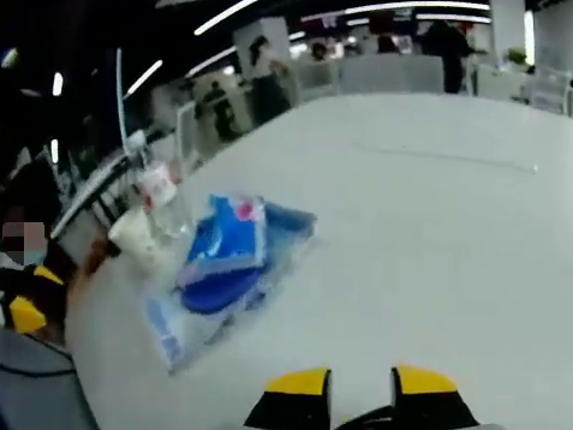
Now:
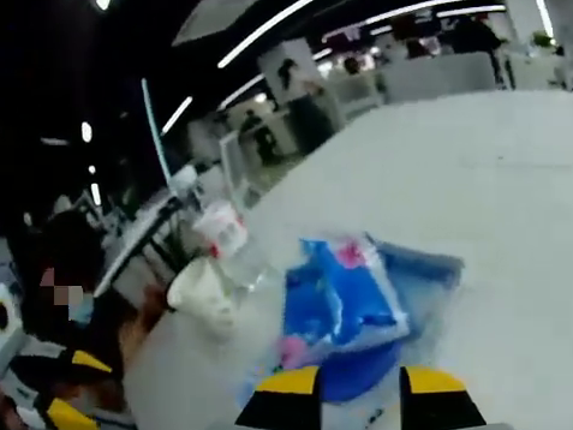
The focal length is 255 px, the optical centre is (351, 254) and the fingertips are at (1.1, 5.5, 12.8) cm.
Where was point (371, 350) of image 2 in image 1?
[231, 273]
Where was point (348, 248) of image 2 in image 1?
[245, 205]
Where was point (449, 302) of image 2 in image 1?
[301, 248]
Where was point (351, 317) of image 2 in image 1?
[225, 249]
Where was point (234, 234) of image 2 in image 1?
[166, 188]
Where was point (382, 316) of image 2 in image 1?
[248, 253]
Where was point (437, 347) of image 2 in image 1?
[283, 281]
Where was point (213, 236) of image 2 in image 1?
[149, 188]
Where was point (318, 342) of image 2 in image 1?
[198, 262]
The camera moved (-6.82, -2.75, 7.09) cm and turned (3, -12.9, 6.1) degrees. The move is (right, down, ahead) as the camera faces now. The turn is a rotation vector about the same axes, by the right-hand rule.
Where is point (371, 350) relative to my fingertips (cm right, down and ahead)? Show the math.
Match in image 1: (231, 273)
Lens distortion: too large to triangulate
Depth by eye ≈ 16.9 cm
Right of the camera ≈ 1.4 cm
Down from the camera ≈ 6.7 cm
Offset = (right, down, depth) − fingertips = (1.4, 6.7, 16.9) − (1.1, 5.5, 12.8) = (0.3, 1.2, 4.1) cm
Would the fingertips close on that exact spot? no
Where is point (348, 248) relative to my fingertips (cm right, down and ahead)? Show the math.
Match in image 1: (245, 205)
Lens distortion: too large to triangulate
Depth by eye ≈ 26.0 cm
Right of the camera = (x − centre x) × depth / focal length = (348 − 351) × 26.0 / 255 = -0.3 cm
Down from the camera = (y − centre y) × depth / focal length = (248 − 254) × 26.0 / 255 = -0.6 cm
Offset = (right, down, depth) − fingertips = (-0.3, -0.6, 26.0) − (1.1, 5.5, 12.8) = (-1.4, -6.1, 13.2) cm
Would the fingertips close on that exact spot? no
